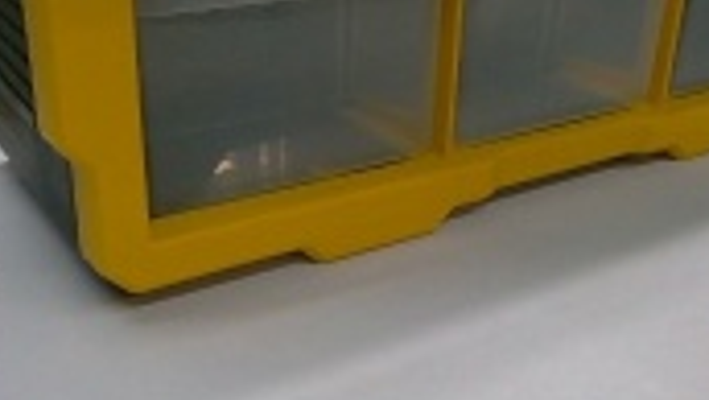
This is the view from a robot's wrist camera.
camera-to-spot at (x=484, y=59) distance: 329 millimeters.
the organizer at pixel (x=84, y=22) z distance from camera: 227 millimeters.
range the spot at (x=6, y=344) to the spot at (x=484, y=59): 190 millimeters.
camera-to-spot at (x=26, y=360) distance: 248 millimeters.
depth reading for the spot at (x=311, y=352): 257 millimeters.
